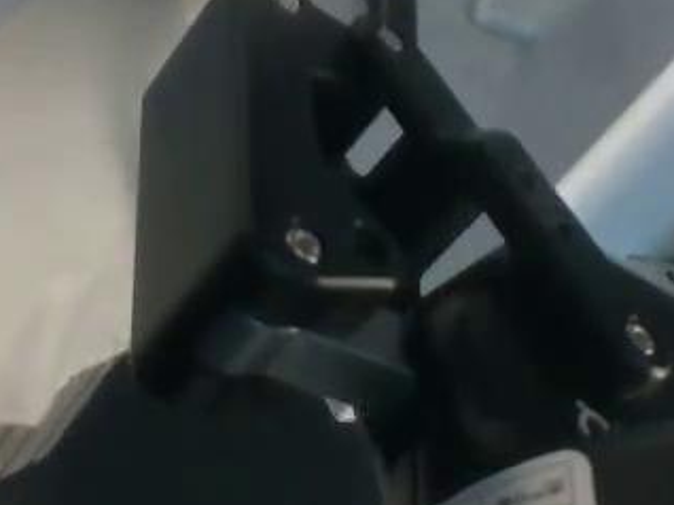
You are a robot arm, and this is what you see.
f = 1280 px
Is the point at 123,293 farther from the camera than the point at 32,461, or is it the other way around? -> The point at 32,461.
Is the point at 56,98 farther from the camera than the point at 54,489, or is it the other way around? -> The point at 54,489.
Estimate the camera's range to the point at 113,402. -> I'd estimate 1.21 meters.
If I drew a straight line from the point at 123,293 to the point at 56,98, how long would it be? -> Best guess: 0.33 meters.
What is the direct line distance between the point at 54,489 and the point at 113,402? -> Approximately 0.10 meters.
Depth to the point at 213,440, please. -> I'd estimate 1.27 meters.
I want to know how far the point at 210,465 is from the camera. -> Depth: 1.26 meters.
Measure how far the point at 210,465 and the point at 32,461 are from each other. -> 0.17 meters
